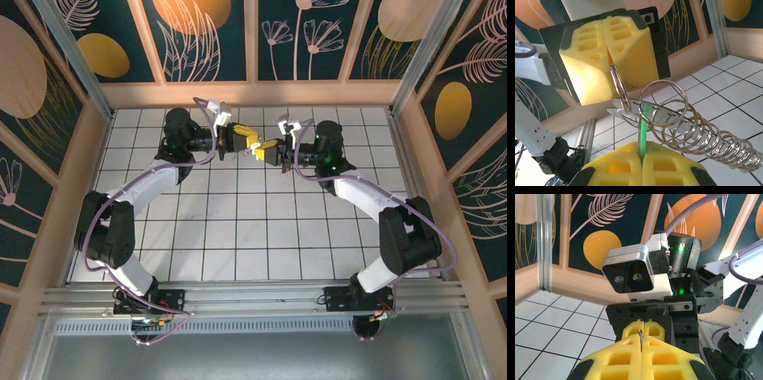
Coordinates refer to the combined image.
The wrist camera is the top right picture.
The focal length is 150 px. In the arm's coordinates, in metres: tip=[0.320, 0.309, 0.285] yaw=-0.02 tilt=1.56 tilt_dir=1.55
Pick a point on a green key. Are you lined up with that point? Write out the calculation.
Green key: pixel (642, 127)
Spot straight below the gripper: (642, 151)
Error right in the picture: about 0.009 m
Error up in the picture: about -0.005 m, after correcting for the viewing angle (in raw pixels, the point is above the landing spot)
Picture right, in the arm's axes = (cos(yaw), sin(yaw)) = (cos(-0.02), sin(-0.02)) = (1.000, -0.020)
Picture up, in the arm's axes = (-sin(yaw), cos(yaw)) = (0.020, 1.000)
Move = error right * picture right + error up * picture up = 0.009 * (1.000, -0.020) + (-0.005) * (0.020, 1.000) = (0.009, -0.005) m
New position = tip + move = (0.320, 0.309) + (0.009, -0.005) = (0.329, 0.304) m
Distance to move = sqrt(0.009^2 + (-0.005)^2) = 0.010 m
Lined up (within 0.02 m)? 0.010 < 0.02, so yes
